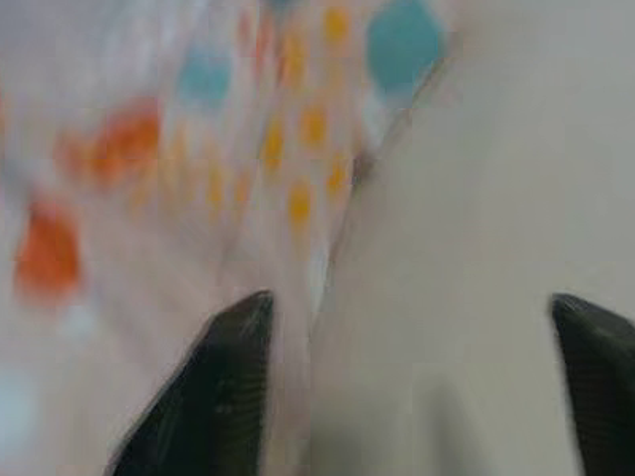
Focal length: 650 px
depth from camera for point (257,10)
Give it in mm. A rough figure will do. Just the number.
222
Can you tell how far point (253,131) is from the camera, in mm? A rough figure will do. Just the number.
211
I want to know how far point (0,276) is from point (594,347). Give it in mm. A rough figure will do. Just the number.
152
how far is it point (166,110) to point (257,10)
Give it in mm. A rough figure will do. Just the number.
52
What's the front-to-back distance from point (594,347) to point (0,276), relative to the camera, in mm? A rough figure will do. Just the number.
88
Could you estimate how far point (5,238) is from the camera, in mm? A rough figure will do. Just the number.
181
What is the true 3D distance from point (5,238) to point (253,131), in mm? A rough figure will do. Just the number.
79
